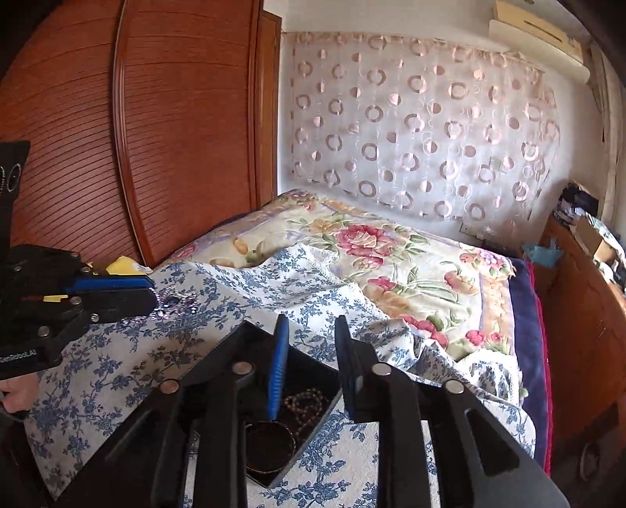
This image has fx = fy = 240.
Depth estimate for the surface at (160, 213), please. Answer: 2.7 ft
Find the depth of the surface at (378, 93). Answer: 4.8 ft
What's the distance from my viewpoint to the surface at (380, 305)? Answer: 2.4 ft
I'm trying to tell which is farther from the camera, the surface at (334, 165) or the surface at (467, 170). Answer: the surface at (334, 165)
How far back from the lens is the surface at (216, 348)? Answer: 0.7 ft
Let me check the distance from the surface at (378, 93) to the surface at (216, 348). Answer: 6.5 ft
Give the 3D distance separating the surface at (334, 165) and the surface at (160, 213). Answer: 5.1 ft
